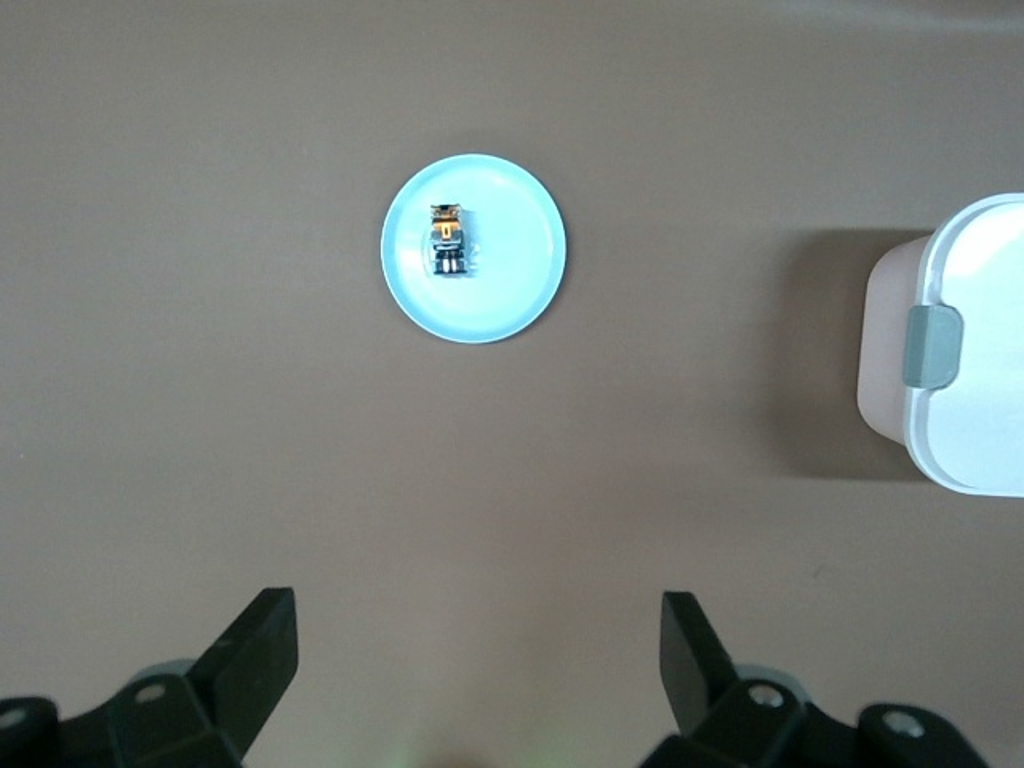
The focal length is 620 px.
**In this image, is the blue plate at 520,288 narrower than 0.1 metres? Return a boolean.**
False

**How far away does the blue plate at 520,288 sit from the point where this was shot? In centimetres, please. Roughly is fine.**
That's 63 centimetres.

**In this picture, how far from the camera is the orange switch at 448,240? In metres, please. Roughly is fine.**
I'd estimate 0.59 metres.

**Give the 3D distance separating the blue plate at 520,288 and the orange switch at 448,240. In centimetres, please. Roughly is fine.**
Close to 9 centimetres.

